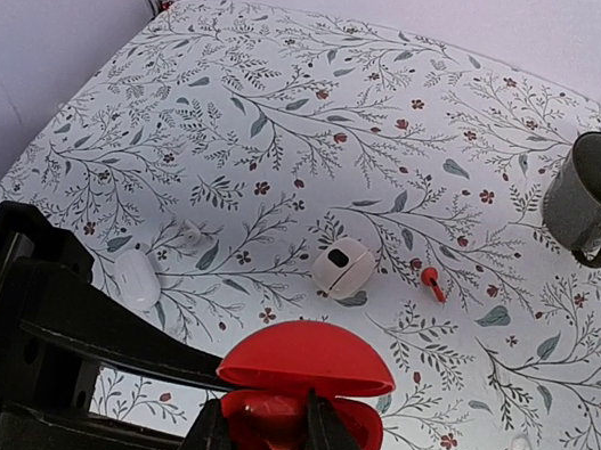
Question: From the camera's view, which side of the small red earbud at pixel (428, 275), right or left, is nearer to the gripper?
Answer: left

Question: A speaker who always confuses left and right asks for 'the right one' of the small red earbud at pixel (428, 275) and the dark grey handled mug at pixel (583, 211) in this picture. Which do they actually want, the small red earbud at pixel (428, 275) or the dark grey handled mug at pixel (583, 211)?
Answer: the small red earbud

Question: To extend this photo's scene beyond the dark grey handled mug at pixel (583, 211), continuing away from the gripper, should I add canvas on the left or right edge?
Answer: right

